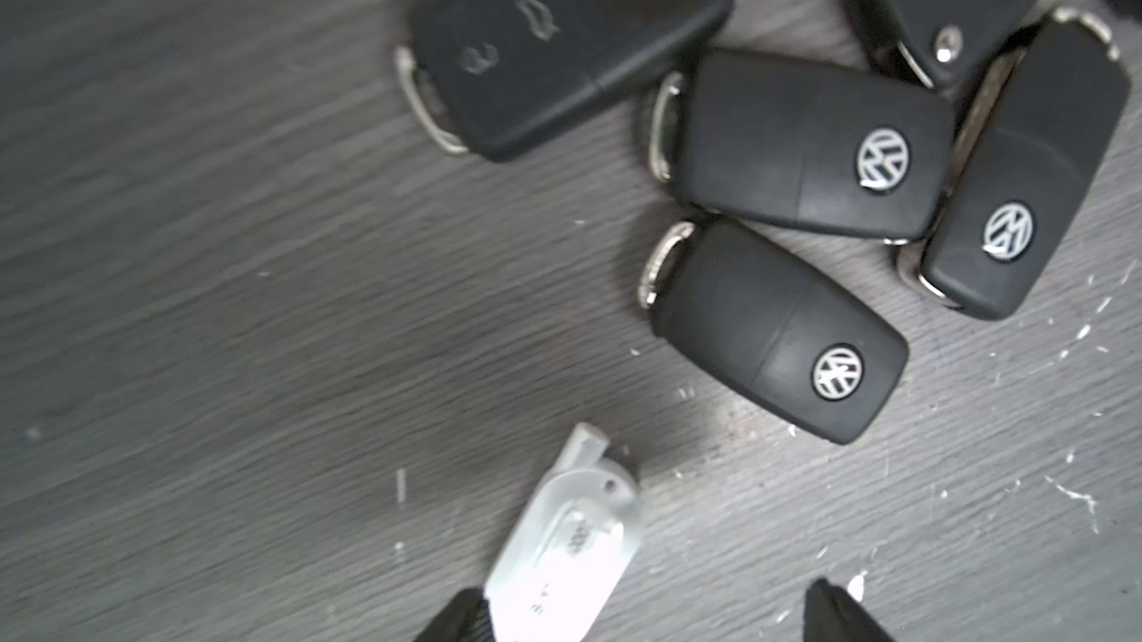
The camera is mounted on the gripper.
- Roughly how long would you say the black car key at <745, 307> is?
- About 6.7 cm.
